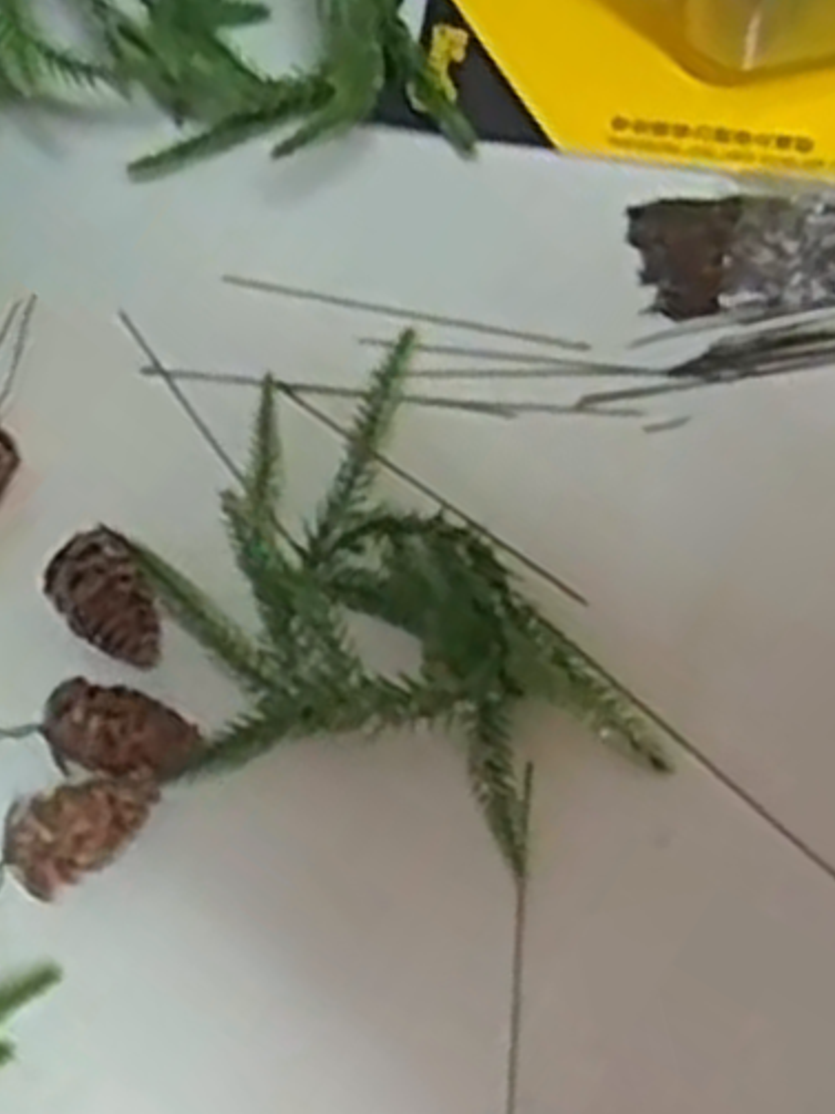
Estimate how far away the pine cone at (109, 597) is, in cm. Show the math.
Opposite edges: (62, 544), (156, 665)
Actual size ~ 3.8 cm
Size in the image = sqrt((156 - 62)**2 + (665 - 544)**2) = 153 px
Focal length ~ 1690 px
Depth = focal length * actual size / size in the image = 1690 * 3.8 / 153 = 42.0 cm
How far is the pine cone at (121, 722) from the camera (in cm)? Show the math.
Opposite edges: (38, 726), (203, 739)
Actual size ~ 3.9 cm
Size in the image = sqrt((203 - 38)**2 + (739 - 726)**2) = 166 px
Depth = focal length * actual size / size in the image = 1690 * 3.9 / 166 = 39.7 cm
